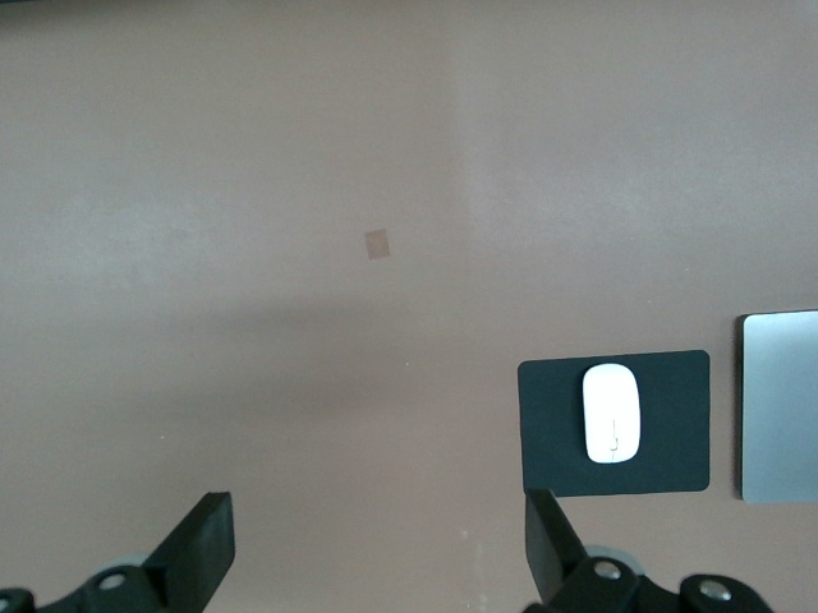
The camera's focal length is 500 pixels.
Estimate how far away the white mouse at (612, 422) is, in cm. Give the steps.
True size ≈ 10.9 cm
Edge pixels: (608, 363), (615, 461)
Apparent size = √((615 - 608)² + (461 - 363)²) = 98 px
Depth = focal length × true size / apparent size = 500 × 10.9 / 98 = 55.6 cm
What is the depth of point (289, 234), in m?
0.546
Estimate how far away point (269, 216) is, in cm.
54.4
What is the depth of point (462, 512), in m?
0.577
